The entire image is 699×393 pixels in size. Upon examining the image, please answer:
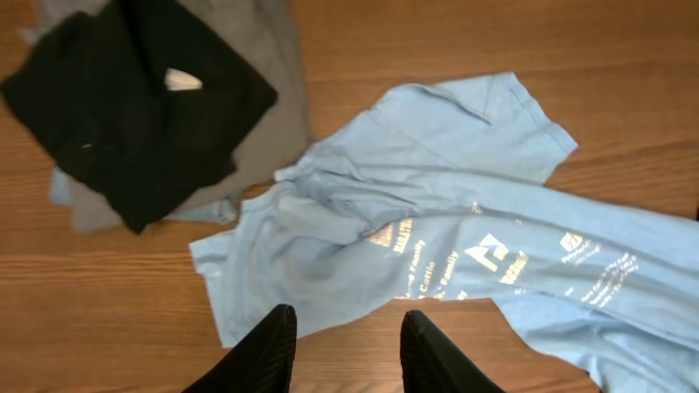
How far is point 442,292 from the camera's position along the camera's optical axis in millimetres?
431

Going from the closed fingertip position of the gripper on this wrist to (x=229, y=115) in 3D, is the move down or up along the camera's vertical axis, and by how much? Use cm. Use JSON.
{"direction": "up", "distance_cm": 11.6}

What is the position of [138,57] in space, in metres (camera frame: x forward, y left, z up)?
(0.334, 0.202, 0.133)

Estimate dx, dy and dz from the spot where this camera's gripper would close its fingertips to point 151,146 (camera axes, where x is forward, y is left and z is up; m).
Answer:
(0.253, 0.196, 0.084)

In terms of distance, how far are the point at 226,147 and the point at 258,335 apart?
1.055ft

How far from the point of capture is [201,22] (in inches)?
14.37

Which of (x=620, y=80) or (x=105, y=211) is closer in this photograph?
(x=105, y=211)

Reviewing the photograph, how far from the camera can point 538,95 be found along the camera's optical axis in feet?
1.456

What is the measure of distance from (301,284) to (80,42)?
12.72 inches

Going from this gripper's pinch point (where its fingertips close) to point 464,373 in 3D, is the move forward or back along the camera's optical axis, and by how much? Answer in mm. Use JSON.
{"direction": "back", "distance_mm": 35}

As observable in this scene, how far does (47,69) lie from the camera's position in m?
0.321

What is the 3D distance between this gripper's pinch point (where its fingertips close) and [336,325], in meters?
0.357

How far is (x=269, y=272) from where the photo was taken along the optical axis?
1.368 ft

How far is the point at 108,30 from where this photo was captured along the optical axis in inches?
12.40

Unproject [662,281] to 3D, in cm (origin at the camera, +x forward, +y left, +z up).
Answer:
(42.6, -37.8, -10.2)

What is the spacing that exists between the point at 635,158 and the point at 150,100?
554mm

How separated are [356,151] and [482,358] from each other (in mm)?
295

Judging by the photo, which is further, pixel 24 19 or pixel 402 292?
pixel 24 19

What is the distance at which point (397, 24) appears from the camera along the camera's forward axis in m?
0.454

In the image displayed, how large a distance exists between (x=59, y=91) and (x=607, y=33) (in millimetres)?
618

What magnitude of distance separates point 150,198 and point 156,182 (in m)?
0.017

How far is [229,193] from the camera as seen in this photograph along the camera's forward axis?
39.9cm

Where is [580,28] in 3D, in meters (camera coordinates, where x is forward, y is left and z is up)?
(0.448, -0.293, 0.215)

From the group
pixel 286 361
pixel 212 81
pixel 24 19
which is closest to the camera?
pixel 286 361

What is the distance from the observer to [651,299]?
42.5 cm

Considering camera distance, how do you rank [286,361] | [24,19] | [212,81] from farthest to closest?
[24,19] → [212,81] → [286,361]

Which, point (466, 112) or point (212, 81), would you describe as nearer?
point (212, 81)
